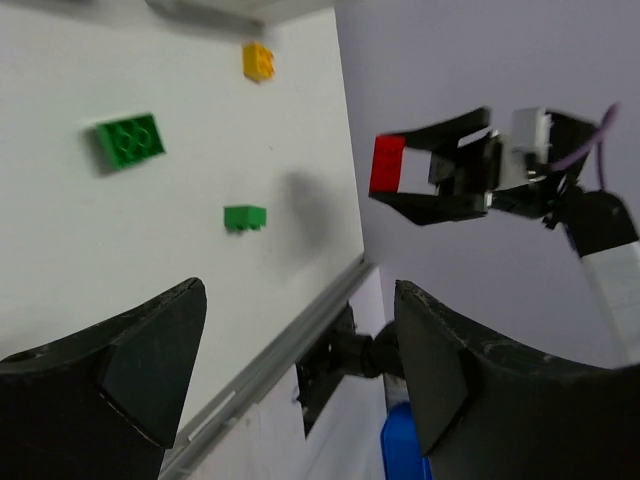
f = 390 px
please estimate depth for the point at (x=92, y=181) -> 27.4 centimeters
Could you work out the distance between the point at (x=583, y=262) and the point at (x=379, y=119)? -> 45.5 centimeters
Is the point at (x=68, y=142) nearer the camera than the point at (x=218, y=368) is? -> yep
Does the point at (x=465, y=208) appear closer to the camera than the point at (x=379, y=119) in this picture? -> yep
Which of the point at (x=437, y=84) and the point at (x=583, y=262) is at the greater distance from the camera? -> the point at (x=437, y=84)
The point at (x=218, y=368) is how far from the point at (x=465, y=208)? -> 29.3 centimeters
